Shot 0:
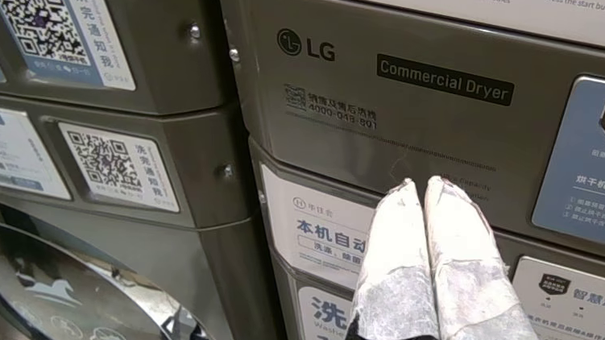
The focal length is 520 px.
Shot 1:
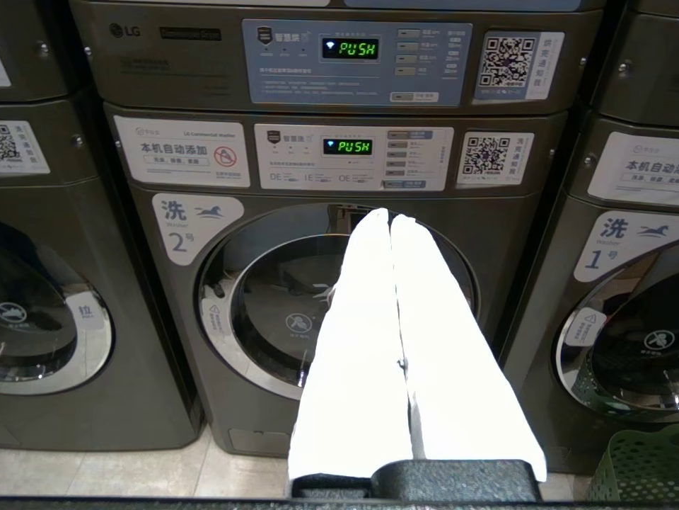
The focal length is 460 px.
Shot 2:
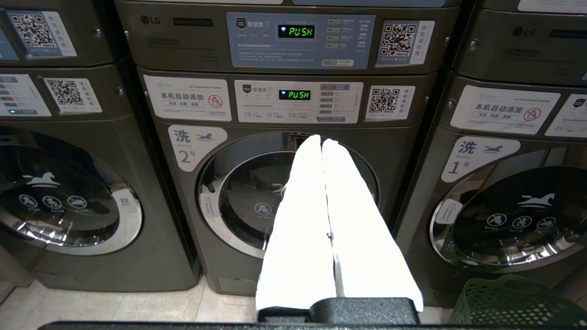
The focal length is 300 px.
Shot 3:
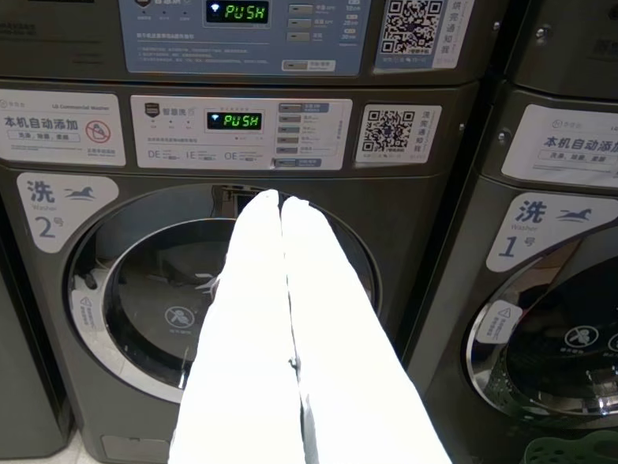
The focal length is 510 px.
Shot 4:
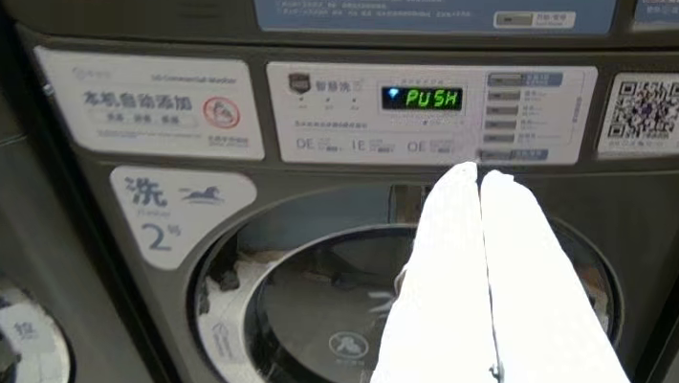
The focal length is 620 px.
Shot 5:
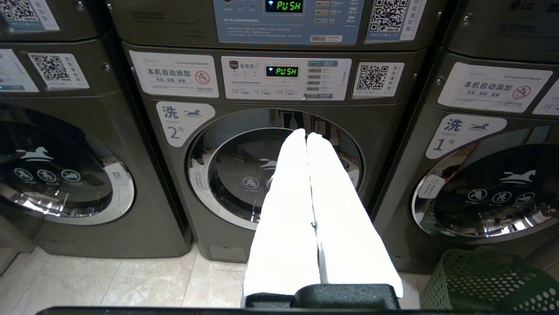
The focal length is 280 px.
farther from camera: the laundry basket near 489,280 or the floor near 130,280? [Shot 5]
the floor
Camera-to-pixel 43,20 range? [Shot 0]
16.8 inches
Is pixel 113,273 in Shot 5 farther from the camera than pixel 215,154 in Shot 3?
yes
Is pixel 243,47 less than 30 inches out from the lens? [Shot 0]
yes
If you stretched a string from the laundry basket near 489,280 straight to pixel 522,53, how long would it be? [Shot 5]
34.6 inches
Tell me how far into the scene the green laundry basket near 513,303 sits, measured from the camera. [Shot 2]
40.7 inches
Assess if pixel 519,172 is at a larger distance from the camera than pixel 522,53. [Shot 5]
yes
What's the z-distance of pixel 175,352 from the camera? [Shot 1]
43.5 inches
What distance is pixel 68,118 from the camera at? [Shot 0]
19.2 inches
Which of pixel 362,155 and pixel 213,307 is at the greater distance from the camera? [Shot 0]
pixel 213,307
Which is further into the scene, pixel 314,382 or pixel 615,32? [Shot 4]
pixel 314,382
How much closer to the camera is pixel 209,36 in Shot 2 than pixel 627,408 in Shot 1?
15.5 inches
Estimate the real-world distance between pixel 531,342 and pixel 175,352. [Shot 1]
31.5 inches
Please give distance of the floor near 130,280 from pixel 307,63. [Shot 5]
46.7 inches
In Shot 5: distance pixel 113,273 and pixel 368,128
48.4 inches
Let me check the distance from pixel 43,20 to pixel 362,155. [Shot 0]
10.3 inches
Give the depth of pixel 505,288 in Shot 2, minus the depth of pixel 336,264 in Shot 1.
6.8 inches
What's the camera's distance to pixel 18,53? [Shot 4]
26.1 inches
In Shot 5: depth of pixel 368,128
29.7 inches
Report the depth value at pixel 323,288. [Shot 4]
30.3 inches
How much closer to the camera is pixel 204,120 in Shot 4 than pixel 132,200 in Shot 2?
12.8 inches
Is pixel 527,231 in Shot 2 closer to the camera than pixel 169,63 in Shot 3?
no
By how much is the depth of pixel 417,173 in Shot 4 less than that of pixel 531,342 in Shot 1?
13.1 inches
